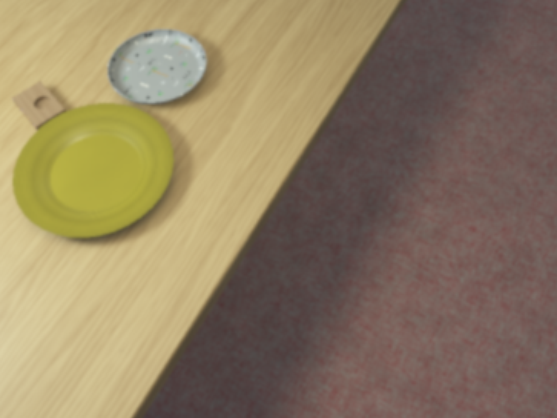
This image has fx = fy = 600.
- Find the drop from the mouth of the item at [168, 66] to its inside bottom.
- 13 mm
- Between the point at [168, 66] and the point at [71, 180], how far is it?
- 211 mm
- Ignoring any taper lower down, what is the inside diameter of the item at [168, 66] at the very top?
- 131 mm
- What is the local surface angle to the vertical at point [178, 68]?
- 90°
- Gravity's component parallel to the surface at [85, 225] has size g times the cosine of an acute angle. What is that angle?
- 75°
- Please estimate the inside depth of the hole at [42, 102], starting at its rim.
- 6 mm
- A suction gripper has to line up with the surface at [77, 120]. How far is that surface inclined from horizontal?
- 14°
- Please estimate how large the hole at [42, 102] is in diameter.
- 22 mm
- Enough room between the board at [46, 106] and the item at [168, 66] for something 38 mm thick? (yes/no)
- yes
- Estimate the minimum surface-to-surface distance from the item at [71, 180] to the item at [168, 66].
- 9 mm
